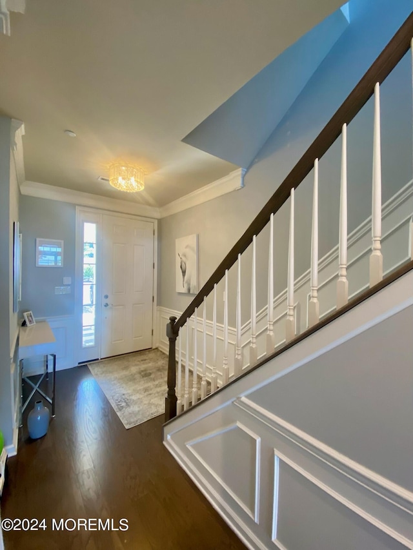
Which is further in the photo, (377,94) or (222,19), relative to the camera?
(222,19)

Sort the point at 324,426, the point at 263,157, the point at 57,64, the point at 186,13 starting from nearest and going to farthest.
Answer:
the point at 324,426
the point at 186,13
the point at 57,64
the point at 263,157

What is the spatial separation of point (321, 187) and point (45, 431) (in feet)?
10.3

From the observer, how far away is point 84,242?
3420 millimetres

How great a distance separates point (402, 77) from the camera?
146 cm

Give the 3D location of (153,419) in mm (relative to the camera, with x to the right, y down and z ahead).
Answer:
(-534, 1449, 2248)

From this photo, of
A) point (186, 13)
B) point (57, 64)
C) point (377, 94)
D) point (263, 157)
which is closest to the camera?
point (377, 94)

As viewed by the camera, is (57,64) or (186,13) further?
(57,64)

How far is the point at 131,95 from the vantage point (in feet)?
4.96

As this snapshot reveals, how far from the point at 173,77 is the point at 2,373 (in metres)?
2.40

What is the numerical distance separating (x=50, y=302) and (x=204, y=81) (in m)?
3.22

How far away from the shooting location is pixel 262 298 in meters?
2.31

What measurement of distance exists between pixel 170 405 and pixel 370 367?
1716mm

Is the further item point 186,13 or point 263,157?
point 263,157

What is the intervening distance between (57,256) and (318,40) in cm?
367

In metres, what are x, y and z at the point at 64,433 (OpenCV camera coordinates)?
(-1.28, 1.43, 2.02)

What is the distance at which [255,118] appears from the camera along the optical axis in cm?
210

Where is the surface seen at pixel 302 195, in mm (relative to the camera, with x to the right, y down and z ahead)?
(855, -704, 1988)

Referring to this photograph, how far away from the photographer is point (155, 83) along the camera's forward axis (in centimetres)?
142

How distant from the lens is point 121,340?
150 inches

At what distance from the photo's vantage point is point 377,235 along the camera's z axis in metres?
0.75

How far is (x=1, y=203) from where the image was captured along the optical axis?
1.65 metres

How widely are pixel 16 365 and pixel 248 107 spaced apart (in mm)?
3254
